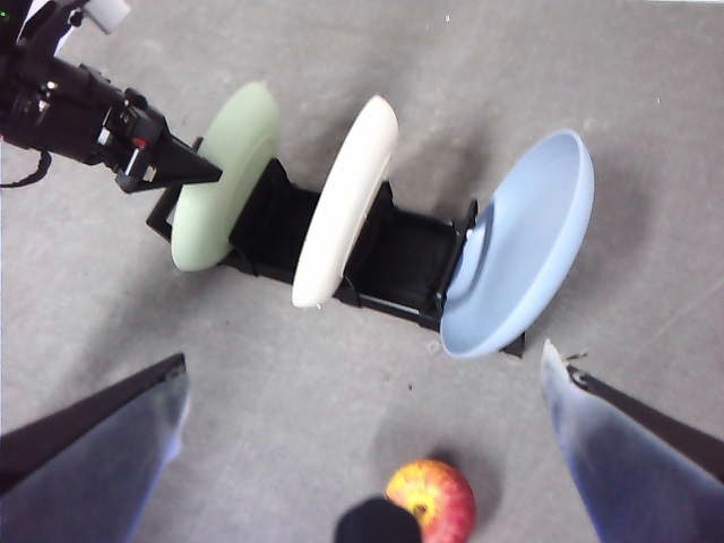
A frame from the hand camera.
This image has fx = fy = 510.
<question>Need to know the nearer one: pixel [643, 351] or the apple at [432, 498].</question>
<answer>the apple at [432, 498]</answer>
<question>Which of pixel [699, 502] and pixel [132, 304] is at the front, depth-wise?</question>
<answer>pixel [699, 502]</answer>
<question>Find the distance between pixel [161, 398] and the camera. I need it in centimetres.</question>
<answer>about 10.8 cm</answer>
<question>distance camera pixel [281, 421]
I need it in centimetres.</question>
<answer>about 49.2 cm</answer>
